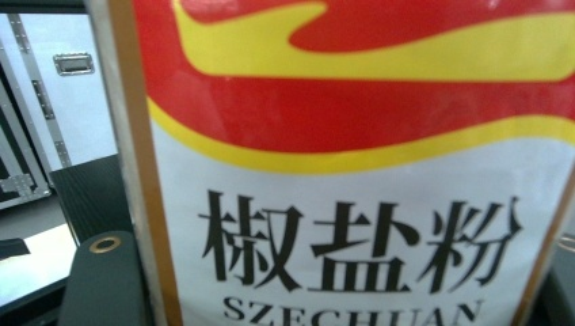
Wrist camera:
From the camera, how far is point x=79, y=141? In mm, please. 1628
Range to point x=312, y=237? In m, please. 0.05
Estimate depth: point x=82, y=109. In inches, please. 62
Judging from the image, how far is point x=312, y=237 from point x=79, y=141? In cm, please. 196
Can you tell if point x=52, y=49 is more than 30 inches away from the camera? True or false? True
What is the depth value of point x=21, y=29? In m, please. 1.34
